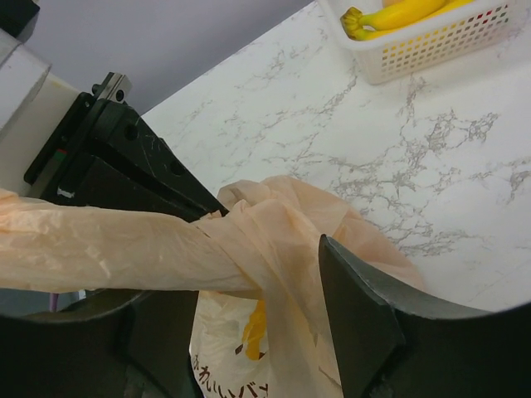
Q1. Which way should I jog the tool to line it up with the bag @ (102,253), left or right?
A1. left

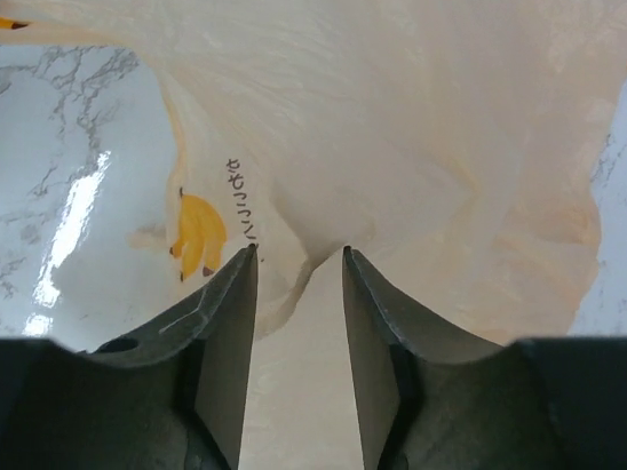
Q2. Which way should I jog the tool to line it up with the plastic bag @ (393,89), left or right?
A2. right

